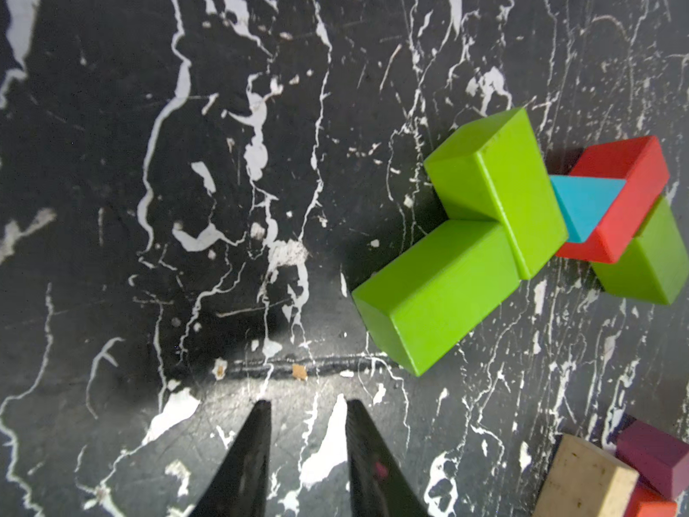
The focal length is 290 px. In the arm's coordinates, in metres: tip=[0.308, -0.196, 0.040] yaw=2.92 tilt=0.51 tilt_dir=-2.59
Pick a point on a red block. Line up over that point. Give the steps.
Red block: at (631, 160)
Where the gripper would land: (285, 374)
Gap right in the picture ≈ 0.169 m
Gap up in the picture ≈ 0.087 m
Picture right, in the arm's axes = (cos(yaw), sin(yaw)) = (cos(2.92), sin(2.92)) = (-0.976, 0.220)
Picture up, in the arm's axes = (-sin(yaw), cos(yaw)) = (-0.220, -0.976)
Move = gap right · picture right + gap up · picture up = 0.169 · (-0.976, 0.220) + 0.087 · (-0.220, -0.976) = (-0.184, -0.048) m
Target = tip + move = (0.308, -0.196) + (-0.184, -0.048) = (0.124, -0.244) m
Length of the move = √((-0.184)² + (-0.048)²) = 0.190 m
Lined up before moving (within 0.02 m)? 0.190 ≥ 0.02, so no
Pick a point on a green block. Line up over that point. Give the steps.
Green block: at (484, 167)
Where the gripper would land: (285, 374)
Gap right in the picture ≈ 0.067 m
Gap up in the picture ≈ 0.079 m
Picture right, in the arm's axes = (cos(yaw), sin(yaw)) = (cos(2.92), sin(2.92)) = (-0.976, 0.220)
Picture up, in the arm's axes = (-sin(yaw), cos(yaw)) = (-0.220, -0.976)
Move = gap right · picture right + gap up · picture up = 0.067 · (-0.976, 0.220) + 0.079 · (-0.220, -0.976) = (-0.083, -0.062) m
Target = tip + move = (0.308, -0.196) + (-0.083, -0.062) = (0.225, -0.258) m
Length of the move = √((-0.083)² + (-0.062)²) = 0.104 m
Lined up before moving (within 0.02 m)? 0.104 ≥ 0.02, so no
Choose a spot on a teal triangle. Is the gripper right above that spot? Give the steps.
Teal triangle: at (585, 194)
Where the gripper would land: (285, 374)
Gap right in the picture ≈ 0.128 m
Gap up in the picture ≈ 0.071 m
Picture right, in the arm's axes = (cos(yaw), sin(yaw)) = (cos(2.92), sin(2.92)) = (-0.976, 0.220)
Picture up, in the arm's axes = (-sin(yaw), cos(yaw)) = (-0.220, -0.976)
Move = gap right · picture right + gap up · picture up = 0.128 · (-0.976, 0.220) + 0.071 · (-0.220, -0.976) = (-0.141, -0.041) m
Target = tip + move = (0.308, -0.196) + (-0.141, -0.041) = (0.167, -0.237) m
Length of the move = √((-0.141)² + (-0.041)²) = 0.147 m
Lined up (within 0.02 m)? 0.147 ≥ 0.02, so no
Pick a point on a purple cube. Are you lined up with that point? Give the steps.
Purple cube: at (645, 442)
Where the gripper would land: (285, 374)
Gap right in the picture ≈ 0.270 m
Gap up in the picture ≈ -0.094 m
Picture right, in the arm's axes = (cos(yaw), sin(yaw)) = (cos(2.92), sin(2.92)) = (-0.976, 0.220)
Picture up, in the arm's axes = (-sin(yaw), cos(yaw)) = (-0.220, -0.976)
Move = gap right · picture right + gap up · picture up = 0.270 · (-0.976, 0.220) + (-0.094) · (-0.220, -0.976) = (-0.243, 0.151) m
Target = tip + move = (0.308, -0.196) + (-0.243, 0.151) = (0.065, -0.045) m
Length of the move = √((-0.243)² + 0.151²) = 0.286 m
Lined up (within 0.02 m)? 0.286 ≥ 0.02, so no
